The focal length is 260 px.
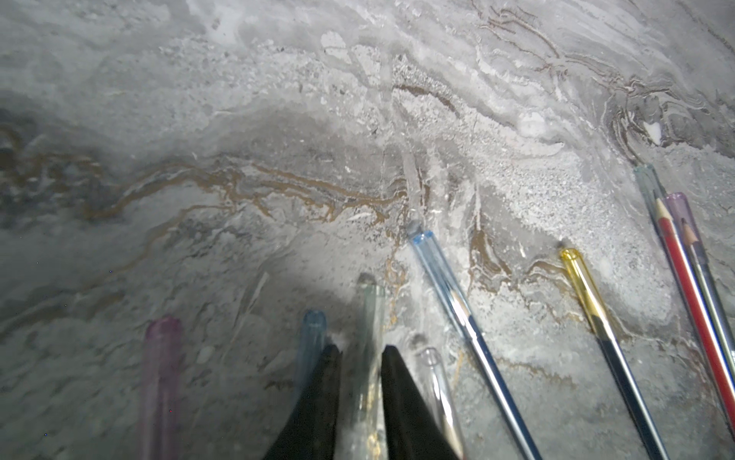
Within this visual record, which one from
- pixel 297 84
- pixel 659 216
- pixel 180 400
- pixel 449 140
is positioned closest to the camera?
pixel 180 400

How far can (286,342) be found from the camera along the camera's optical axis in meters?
0.092

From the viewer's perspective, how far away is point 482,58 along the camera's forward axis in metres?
0.149

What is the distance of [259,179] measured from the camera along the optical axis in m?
0.099

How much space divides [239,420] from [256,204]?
0.224ft

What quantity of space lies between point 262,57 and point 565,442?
215 mm

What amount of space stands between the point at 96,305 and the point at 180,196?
0.038m

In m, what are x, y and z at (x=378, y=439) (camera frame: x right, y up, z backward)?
(0.006, -0.078, -0.097)

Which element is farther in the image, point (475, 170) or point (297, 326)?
point (475, 170)

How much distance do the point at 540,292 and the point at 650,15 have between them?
0.912 feet

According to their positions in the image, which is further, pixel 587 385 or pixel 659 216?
pixel 659 216

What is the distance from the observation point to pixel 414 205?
0.390 ft

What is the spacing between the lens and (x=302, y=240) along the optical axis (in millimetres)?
100

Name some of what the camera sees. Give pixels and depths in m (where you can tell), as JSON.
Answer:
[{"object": "greenish cap", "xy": [648, 183], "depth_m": 0.176}, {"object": "pale-green translucent cap", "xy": [372, 314], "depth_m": 0.104}, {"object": "loose blue cap", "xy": [313, 338], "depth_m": 0.095}, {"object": "purple cap", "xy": [677, 203]}, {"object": "pink tube cap", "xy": [159, 370], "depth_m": 0.080}, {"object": "fitted blue cap", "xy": [430, 255], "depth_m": 0.112}]

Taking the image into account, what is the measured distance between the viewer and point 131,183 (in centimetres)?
8.6

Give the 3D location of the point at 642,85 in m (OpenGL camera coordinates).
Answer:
(0.222, 0.097, -0.202)

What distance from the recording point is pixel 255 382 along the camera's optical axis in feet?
0.287

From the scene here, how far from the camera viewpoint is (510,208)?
0.137m
